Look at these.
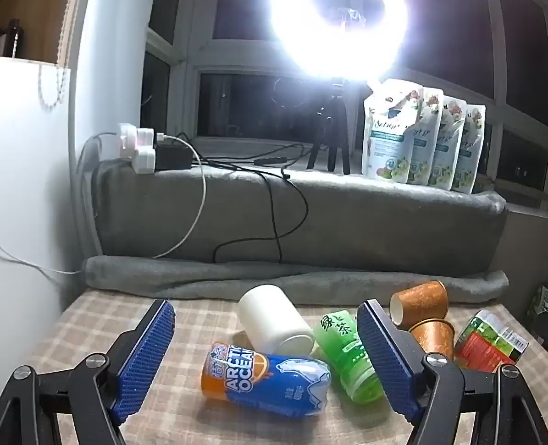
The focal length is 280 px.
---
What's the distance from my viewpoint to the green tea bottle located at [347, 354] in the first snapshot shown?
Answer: I'd estimate 279 mm.
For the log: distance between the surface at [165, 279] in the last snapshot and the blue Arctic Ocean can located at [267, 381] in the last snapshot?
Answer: 260 mm or so.
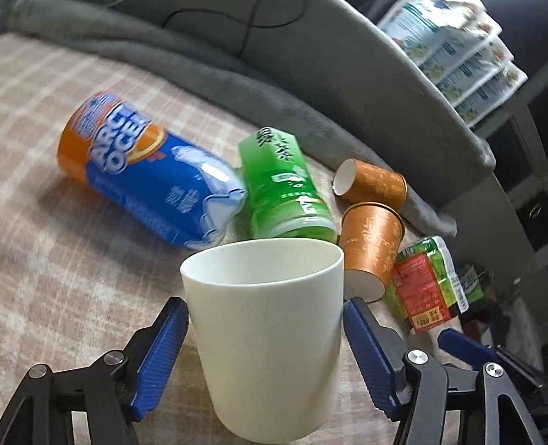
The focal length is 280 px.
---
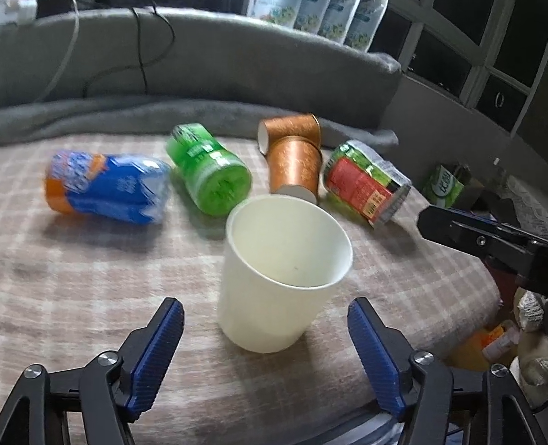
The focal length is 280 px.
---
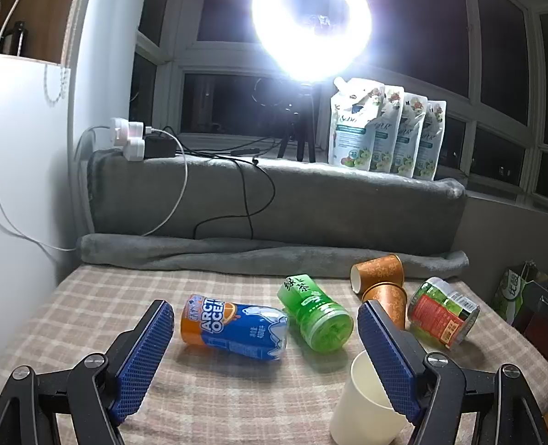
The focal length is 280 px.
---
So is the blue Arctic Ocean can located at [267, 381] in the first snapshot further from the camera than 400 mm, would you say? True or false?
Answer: False
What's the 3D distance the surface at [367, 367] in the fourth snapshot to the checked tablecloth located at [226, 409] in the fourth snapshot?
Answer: Straight line: 147 mm.
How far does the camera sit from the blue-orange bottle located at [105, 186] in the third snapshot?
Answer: 216 mm or so.
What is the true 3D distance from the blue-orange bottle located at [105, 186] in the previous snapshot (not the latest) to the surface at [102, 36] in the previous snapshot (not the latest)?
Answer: I'd say 287 mm.
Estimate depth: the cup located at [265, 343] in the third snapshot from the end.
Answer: It's roughly 95 mm from the lens.
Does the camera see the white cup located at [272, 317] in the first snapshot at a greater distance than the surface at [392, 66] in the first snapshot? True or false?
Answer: False
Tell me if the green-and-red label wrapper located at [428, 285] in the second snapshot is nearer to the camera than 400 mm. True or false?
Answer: True
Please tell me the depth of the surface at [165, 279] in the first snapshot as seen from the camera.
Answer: The surface at [165, 279] in the first snapshot sits about 423 mm away.
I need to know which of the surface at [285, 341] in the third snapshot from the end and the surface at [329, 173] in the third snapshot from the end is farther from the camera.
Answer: I'd go with the surface at [329, 173] in the third snapshot from the end.
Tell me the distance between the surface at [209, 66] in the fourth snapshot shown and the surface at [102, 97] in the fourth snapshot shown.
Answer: About 678 mm, straight-line.
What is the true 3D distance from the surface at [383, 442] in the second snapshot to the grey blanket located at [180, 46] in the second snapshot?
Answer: Roughly 476 mm.
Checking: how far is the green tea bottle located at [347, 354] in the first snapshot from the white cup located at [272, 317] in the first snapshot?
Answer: About 97 mm apart.
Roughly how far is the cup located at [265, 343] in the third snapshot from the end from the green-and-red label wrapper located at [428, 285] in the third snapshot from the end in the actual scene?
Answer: roughly 236 mm
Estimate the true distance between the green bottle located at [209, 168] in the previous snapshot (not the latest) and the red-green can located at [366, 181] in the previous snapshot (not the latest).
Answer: Around 181 mm, point to point.
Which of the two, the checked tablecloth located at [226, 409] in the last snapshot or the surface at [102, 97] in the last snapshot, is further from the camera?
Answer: The surface at [102, 97] in the last snapshot is farther.
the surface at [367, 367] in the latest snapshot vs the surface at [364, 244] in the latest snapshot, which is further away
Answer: The surface at [364, 244] in the latest snapshot is the more distant one.
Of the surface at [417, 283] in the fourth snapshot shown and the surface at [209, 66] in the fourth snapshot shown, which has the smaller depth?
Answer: the surface at [417, 283] in the fourth snapshot shown
